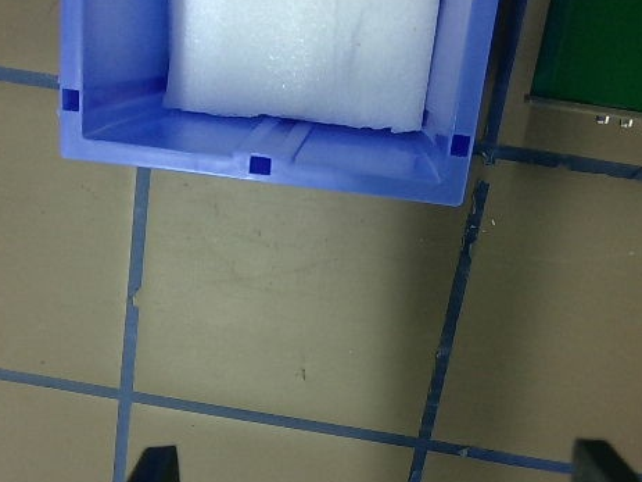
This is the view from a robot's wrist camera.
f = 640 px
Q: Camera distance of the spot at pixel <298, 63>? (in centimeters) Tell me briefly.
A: From the lens, the spot at pixel <298, 63> is about 40.5 centimeters away.
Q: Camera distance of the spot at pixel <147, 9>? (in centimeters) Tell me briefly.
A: From the lens, the spot at pixel <147, 9> is about 38.0 centimeters away.
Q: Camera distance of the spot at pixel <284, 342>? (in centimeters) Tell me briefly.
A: From the lens, the spot at pixel <284, 342> is about 49.8 centimeters away.
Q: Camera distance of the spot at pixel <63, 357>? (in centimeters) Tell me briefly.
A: From the lens, the spot at pixel <63, 357> is about 51.3 centimeters away.
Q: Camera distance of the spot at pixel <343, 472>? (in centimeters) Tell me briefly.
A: From the lens, the spot at pixel <343, 472> is about 53.0 centimeters away.
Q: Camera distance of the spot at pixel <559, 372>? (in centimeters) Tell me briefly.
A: From the lens, the spot at pixel <559, 372> is about 49.3 centimeters away.
